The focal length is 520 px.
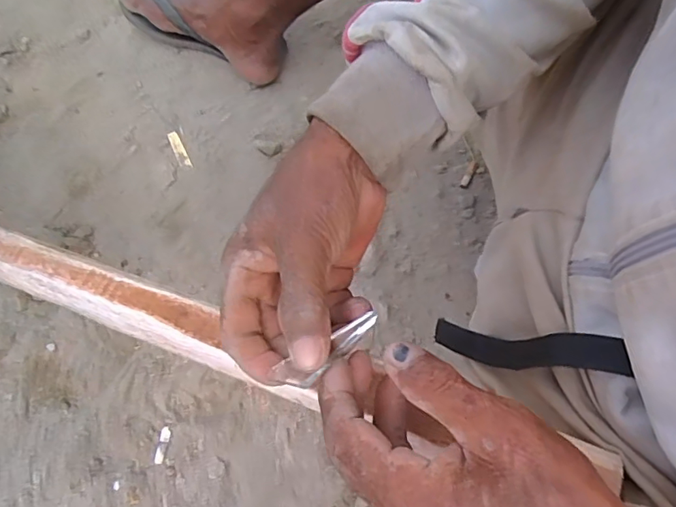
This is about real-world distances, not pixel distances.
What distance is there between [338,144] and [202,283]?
41.7 centimetres

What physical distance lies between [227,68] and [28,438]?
53.5 cm

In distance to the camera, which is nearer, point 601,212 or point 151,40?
point 601,212

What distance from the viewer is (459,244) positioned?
0.678 m

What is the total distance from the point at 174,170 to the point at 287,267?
499 millimetres

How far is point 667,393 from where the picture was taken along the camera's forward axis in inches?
9.34

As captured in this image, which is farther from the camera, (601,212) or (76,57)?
(76,57)

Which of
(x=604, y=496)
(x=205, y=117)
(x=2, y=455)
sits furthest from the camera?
(x=205, y=117)

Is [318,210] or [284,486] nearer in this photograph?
[318,210]

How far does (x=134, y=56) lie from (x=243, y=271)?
60.5cm

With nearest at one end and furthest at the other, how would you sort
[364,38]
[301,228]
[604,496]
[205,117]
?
1. [604,496]
2. [301,228]
3. [364,38]
4. [205,117]

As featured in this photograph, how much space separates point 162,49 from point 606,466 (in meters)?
0.733

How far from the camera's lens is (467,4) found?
284mm

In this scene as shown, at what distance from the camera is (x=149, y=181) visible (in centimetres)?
69.9

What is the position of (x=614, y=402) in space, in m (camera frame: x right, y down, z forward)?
(0.165, 0.089, 0.306)

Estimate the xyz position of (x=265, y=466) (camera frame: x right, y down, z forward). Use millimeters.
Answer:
(-91, 267, 645)

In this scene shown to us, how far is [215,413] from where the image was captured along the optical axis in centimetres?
64.4

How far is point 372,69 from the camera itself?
28.8 centimetres

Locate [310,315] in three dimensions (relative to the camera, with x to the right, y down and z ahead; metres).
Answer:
(-0.014, 0.031, 0.254)

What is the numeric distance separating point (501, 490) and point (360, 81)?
0.211 metres

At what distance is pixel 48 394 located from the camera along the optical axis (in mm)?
625

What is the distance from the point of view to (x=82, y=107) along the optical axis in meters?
0.721

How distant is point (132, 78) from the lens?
73.2cm
